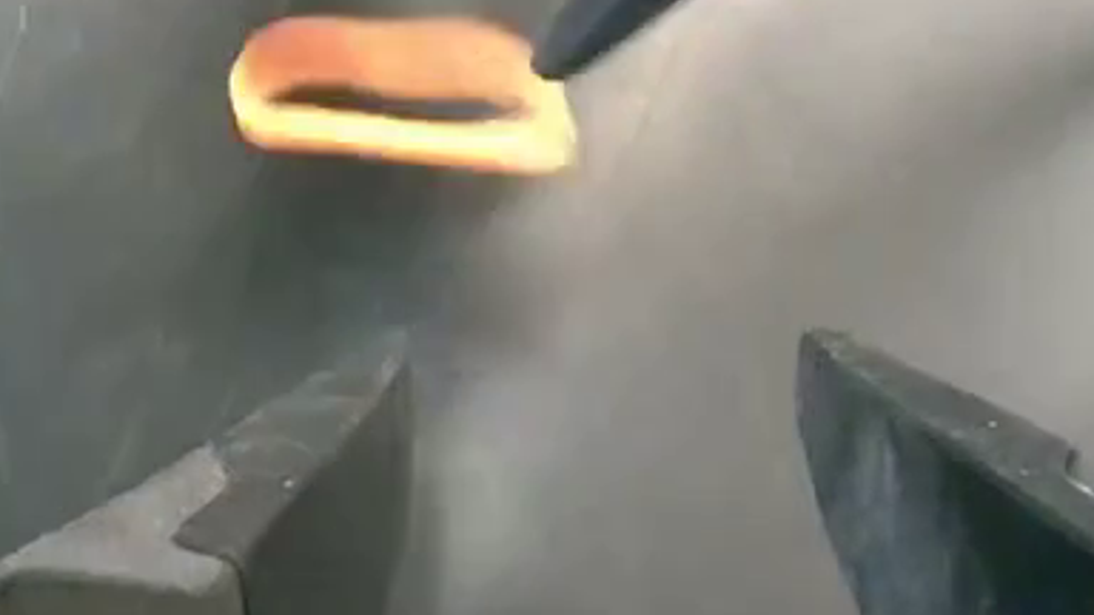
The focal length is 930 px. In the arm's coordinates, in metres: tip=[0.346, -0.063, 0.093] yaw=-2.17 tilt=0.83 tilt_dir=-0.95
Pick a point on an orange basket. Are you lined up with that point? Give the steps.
Orange basket: pixel (400, 58)
Spot straight below the gripper: (416, 476)
Gap right in the image ≈ -0.013 m
Gap up in the image ≈ 0.087 m
Image right, in the arm's axes = (cos(yaw), sin(yaw)) = (cos(-2.17), sin(-2.17)) = (-0.564, -0.826)
Image up, in the arm's axes = (-sin(yaw), cos(yaw)) = (0.826, -0.564)
Move = gap right × image right + gap up × image up = -0.013 × (-0.564, -0.826) + 0.087 × (0.826, -0.564) = (0.079, -0.038) m
Goal = tip + move = (0.346, -0.063) + (0.079, -0.038) = (0.425, -0.101) m
Distance to move = √(0.079² + (-0.038)²) = 0.088 m
Lined up (within 0.02 m)? 0.088 ≥ 0.02, so no
